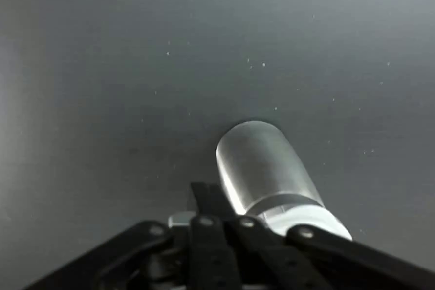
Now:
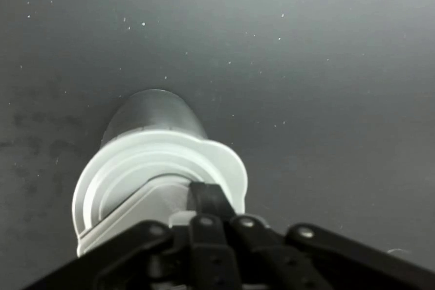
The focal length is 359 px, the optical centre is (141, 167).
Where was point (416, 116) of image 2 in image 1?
out of view
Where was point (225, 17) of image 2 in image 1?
[336, 61]
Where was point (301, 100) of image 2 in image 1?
[391, 133]
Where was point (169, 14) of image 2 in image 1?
[288, 57]
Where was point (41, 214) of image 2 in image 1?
[156, 205]
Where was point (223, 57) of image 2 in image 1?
[329, 94]
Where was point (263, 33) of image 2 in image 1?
[368, 77]
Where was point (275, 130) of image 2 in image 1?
[363, 156]
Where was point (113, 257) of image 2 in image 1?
on the gripper
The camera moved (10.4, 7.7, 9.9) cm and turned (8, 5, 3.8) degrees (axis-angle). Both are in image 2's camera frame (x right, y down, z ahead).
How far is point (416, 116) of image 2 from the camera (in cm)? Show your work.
Same point in image 1: out of view, so can't triangulate
Estimated depth ~ 40.2 cm
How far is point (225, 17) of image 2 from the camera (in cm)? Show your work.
Same point in image 1: (336, 61)
Lens distortion: small
Without the rotation = (336, 61) rotated by (-8, -5, -3.8) degrees = (287, 106)
Shift in y = 106 - 17 = 89 px
Pixels from centre = 106 - 167 = -61 px
Depth = (focal length * move down - pixels from centre * move ahead) / shift = (359 * 7.7 - (-61) * 9.9) / 89 = (2764.3 - (-603.9)) / 89 = 3368.2 / 89 = 37.8 cm
